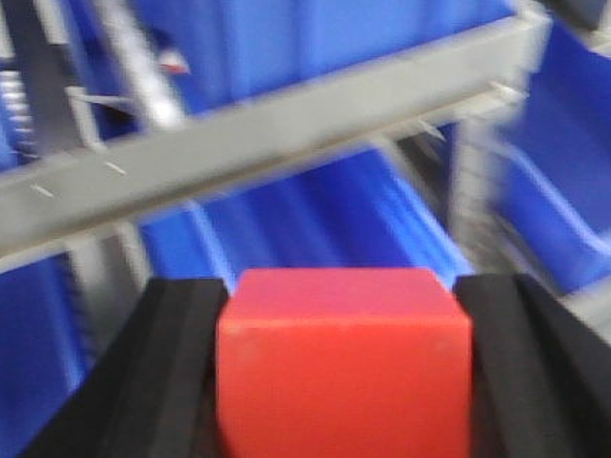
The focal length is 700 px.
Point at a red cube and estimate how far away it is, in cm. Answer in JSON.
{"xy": [344, 362], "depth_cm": 9.3}
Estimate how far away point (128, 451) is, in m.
0.076
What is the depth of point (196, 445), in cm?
8.0
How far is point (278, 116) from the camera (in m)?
0.675
